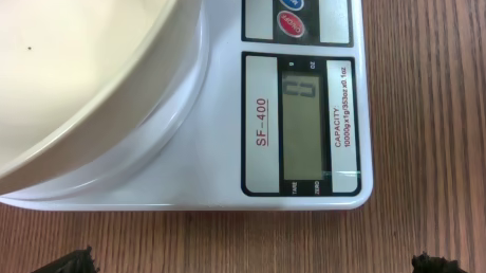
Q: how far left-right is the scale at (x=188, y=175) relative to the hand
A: Left 0.032m
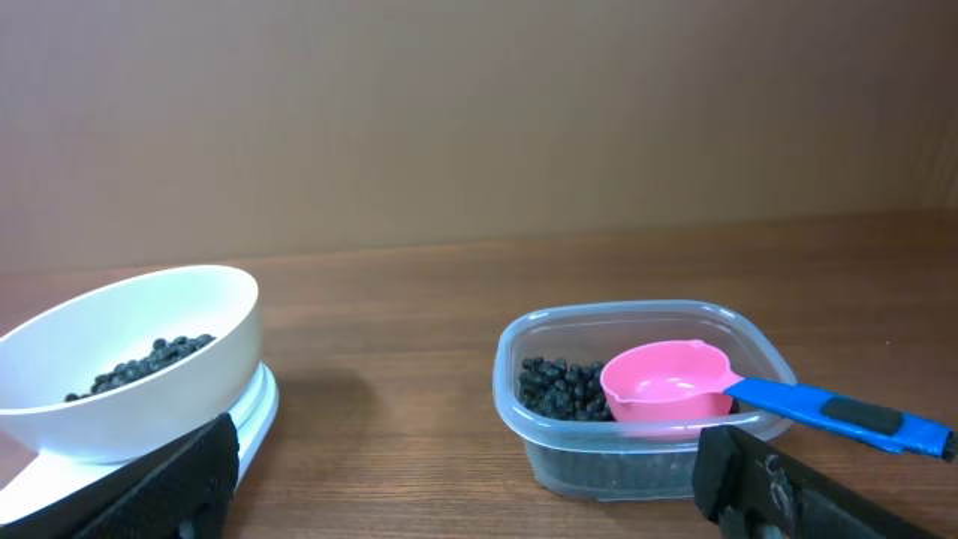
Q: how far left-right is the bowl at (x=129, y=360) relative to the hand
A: Left 0.272m
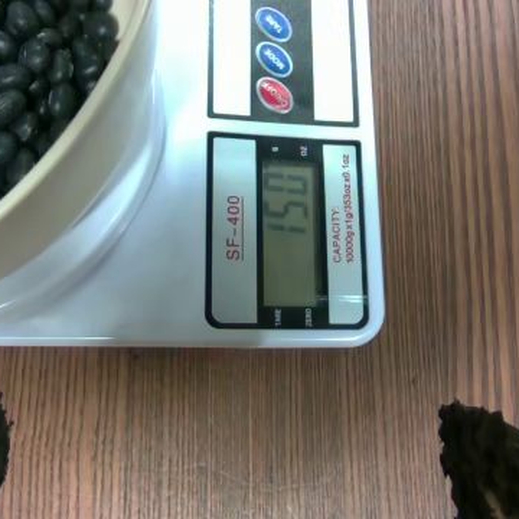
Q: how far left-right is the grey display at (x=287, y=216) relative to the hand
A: Right 0.018m
